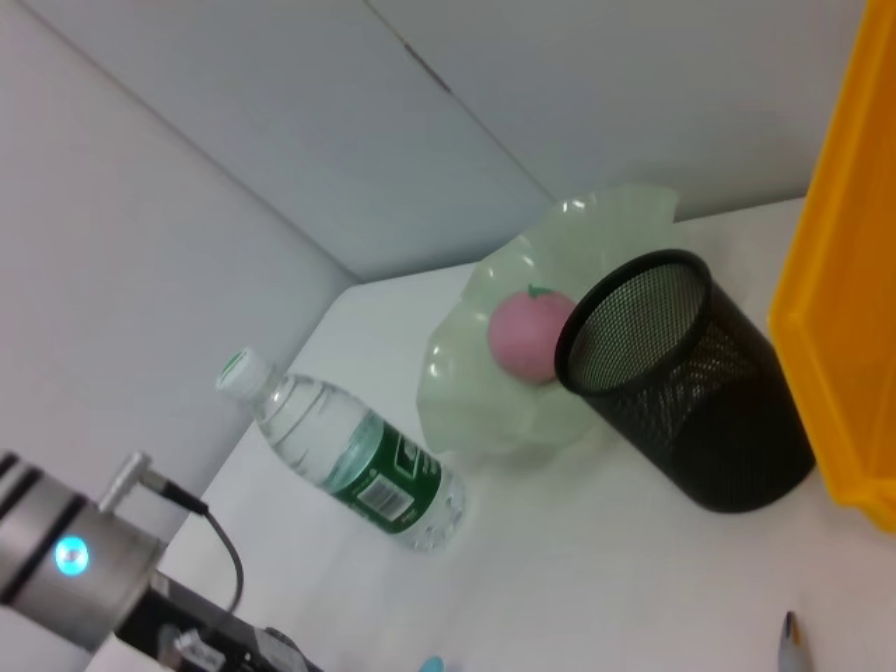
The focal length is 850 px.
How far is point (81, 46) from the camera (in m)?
0.86
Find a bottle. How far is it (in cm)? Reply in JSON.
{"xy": [352, 454], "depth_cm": 51.4}
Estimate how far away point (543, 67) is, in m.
0.55
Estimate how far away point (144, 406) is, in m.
0.91
